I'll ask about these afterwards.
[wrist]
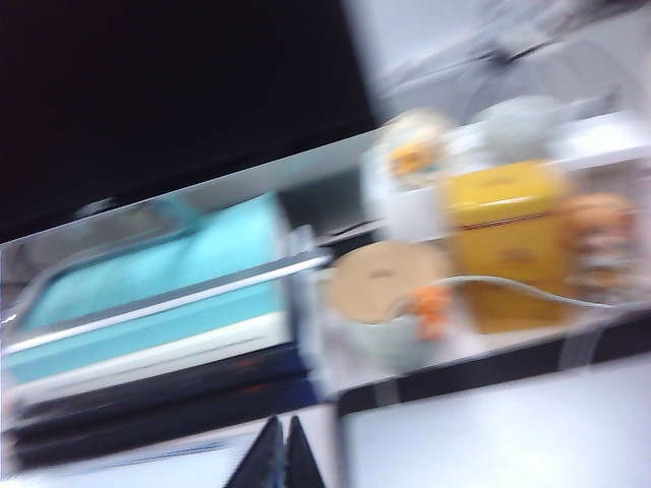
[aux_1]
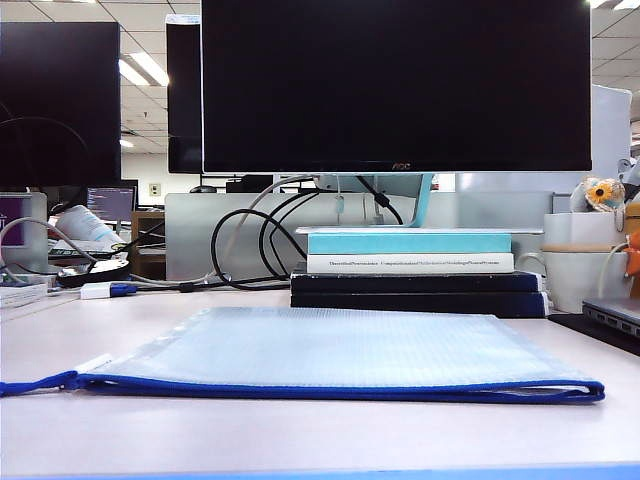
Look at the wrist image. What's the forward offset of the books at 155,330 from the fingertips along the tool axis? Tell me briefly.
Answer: About 23.8 cm.
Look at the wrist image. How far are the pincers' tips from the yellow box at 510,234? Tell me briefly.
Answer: Estimated at 30.4 cm.
